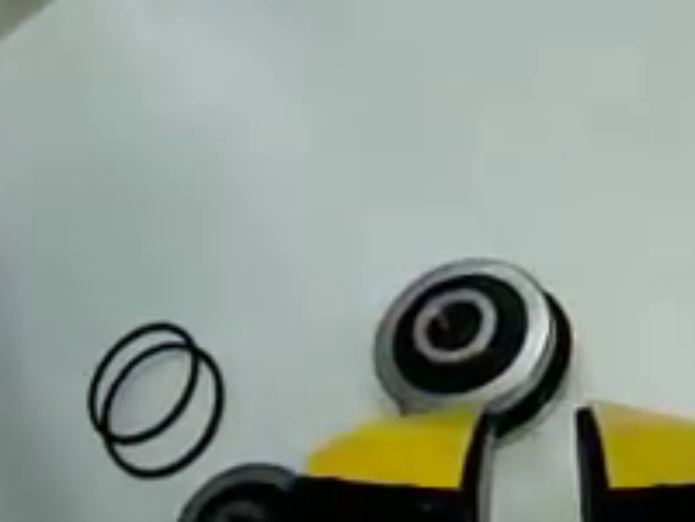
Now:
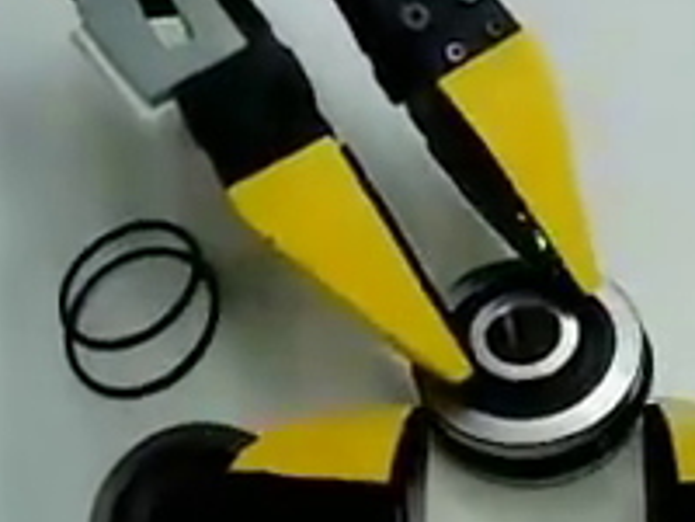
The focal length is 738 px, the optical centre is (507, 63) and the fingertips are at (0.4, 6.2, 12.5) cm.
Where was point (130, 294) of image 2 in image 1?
[147, 390]
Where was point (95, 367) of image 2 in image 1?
[136, 457]
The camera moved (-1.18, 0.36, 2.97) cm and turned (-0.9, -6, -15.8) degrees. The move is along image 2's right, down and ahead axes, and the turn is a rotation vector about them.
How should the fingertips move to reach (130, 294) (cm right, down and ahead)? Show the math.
Match in image 1: (147, 390)
Lens distortion: too large to triangulate
Depth ≈ 16.3 cm
Right of the camera ≈ -9.6 cm
Down from the camera ≈ 5.8 cm
From the fingertips = (right, down, depth) - fingertips = (-9.6, 5.8, 16.3) - (0.4, 6.2, 12.5) = (-10.0, -0.4, 3.8) cm
Between the fingers? no
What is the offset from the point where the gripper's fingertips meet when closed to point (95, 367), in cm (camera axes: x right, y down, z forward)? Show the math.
Match in image 1: (136, 457)
Lens distortion: too large to triangulate
Depth ≈ 14.4 cm
Right of the camera ≈ -9.7 cm
Down from the camera ≈ 7.2 cm
From the fingertips = (right, down, depth) - fingertips = (-9.7, 7.2, 14.4) - (0.4, 6.2, 12.5) = (-10.1, 1.0, 1.9) cm
Between the fingers? no
